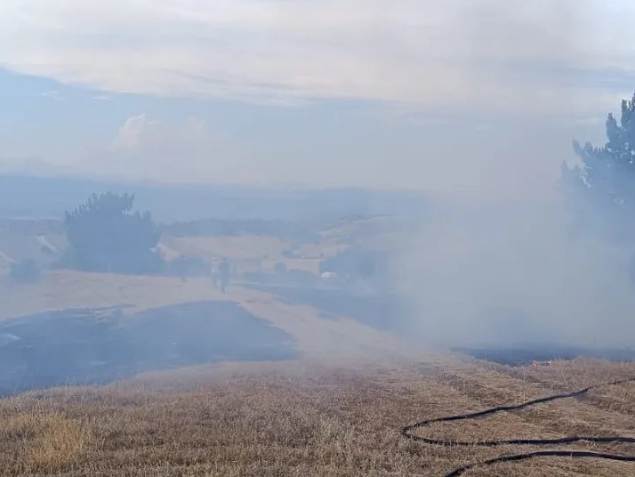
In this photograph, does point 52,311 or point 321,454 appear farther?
point 52,311

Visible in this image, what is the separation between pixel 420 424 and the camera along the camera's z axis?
31.2 feet

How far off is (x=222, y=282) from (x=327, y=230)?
12.5 meters

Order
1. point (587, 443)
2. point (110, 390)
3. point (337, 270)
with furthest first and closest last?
point (337, 270) > point (110, 390) > point (587, 443)

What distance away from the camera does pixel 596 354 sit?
2141cm

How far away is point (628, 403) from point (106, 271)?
26874 millimetres

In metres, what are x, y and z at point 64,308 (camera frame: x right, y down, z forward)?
(-9.49, 2.62, 28.64)

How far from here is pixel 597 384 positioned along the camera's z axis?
41.3ft

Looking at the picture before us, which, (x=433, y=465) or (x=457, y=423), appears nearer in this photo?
(x=433, y=465)

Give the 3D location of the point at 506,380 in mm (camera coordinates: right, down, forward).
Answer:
(3269, 2454, 13128)

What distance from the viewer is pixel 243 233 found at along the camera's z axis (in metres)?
46.0

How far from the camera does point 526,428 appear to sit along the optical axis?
377 inches

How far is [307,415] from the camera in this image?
981 centimetres

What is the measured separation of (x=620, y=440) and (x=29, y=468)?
21.3 feet

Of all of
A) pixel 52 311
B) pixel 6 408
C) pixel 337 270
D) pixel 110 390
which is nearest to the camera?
pixel 6 408

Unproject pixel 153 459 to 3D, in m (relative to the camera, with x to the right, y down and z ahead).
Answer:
(-1.64, 2.20, 7.58)

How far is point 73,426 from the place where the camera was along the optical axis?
8.72 m

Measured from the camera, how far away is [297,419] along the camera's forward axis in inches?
375

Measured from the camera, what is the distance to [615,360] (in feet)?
62.0

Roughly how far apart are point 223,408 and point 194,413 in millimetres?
552

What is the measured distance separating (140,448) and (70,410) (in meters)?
2.66

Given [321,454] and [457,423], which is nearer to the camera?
[321,454]

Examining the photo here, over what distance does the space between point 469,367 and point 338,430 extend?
273 inches
